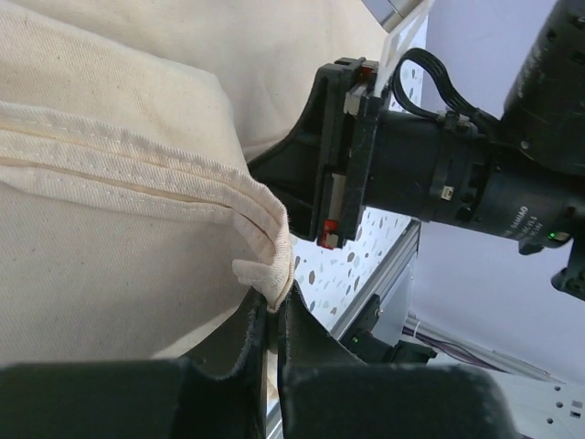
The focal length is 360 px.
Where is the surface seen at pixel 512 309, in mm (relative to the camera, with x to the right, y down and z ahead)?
(428, 174, 706)

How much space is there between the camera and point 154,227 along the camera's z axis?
14.9 cm

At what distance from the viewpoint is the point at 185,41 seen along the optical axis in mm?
201

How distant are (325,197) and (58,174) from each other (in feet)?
0.403

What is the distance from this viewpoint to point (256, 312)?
0.337 feet

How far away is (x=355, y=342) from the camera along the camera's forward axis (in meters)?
0.562

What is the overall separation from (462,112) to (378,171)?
0.051 m

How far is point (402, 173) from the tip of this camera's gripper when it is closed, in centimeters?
8.6

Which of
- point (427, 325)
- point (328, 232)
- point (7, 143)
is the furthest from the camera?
point (427, 325)

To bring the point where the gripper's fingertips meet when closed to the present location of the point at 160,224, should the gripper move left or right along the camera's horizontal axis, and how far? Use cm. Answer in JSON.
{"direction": "left", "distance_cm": 5.0}

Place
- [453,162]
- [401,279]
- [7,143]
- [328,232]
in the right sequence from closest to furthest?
[7,143] → [453,162] → [328,232] → [401,279]

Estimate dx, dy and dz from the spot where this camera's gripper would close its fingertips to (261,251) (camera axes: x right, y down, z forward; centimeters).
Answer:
(-0.6, -1.3, -1.1)

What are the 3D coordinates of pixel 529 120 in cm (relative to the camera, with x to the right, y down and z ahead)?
(9.5, -4.2, 14.5)

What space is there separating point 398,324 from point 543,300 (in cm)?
29.5

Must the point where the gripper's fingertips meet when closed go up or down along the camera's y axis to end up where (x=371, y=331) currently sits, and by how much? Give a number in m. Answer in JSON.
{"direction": "down", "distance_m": 0.179}

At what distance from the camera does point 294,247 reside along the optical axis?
1.203 ft

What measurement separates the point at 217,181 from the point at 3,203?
74mm

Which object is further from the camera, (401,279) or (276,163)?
(401,279)

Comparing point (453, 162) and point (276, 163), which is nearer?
point (453, 162)

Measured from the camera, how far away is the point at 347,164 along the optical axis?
0.190 meters

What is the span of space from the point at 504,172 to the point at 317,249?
0.844ft

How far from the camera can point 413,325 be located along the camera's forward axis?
87.9 centimetres

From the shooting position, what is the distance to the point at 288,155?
21.3 cm

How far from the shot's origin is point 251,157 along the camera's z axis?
0.271 metres

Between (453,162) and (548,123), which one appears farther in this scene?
(453,162)

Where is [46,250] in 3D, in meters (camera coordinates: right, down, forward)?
(-0.095, 0.010, 0.133)

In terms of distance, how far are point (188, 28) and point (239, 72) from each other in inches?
1.80
